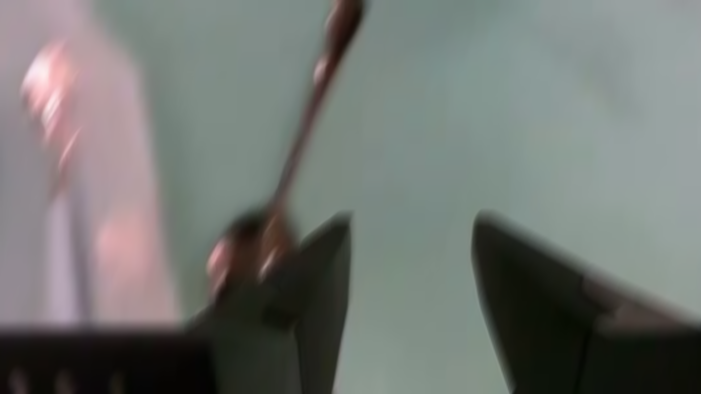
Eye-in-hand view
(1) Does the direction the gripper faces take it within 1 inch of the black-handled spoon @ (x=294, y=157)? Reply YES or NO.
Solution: NO.
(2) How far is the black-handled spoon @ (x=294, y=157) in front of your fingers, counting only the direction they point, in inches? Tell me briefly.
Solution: That'd be 4.1 inches.
